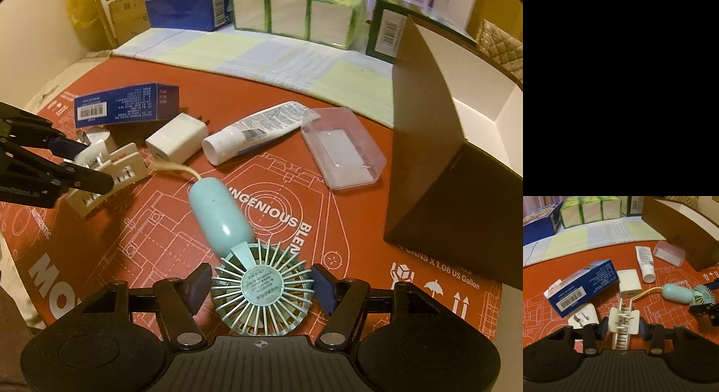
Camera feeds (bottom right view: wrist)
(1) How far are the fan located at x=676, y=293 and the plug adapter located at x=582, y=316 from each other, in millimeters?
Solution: I'd say 172 millimeters.
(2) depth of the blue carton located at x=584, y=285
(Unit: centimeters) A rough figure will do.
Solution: Around 16 centimeters.
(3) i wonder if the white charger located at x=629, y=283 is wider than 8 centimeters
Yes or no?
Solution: No
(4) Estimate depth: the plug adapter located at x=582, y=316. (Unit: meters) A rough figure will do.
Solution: It's about 0.16 meters away.
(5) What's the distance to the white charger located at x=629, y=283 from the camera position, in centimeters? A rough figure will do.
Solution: About 21 centimeters from the camera.
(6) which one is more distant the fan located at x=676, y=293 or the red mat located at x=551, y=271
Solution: That's the red mat.
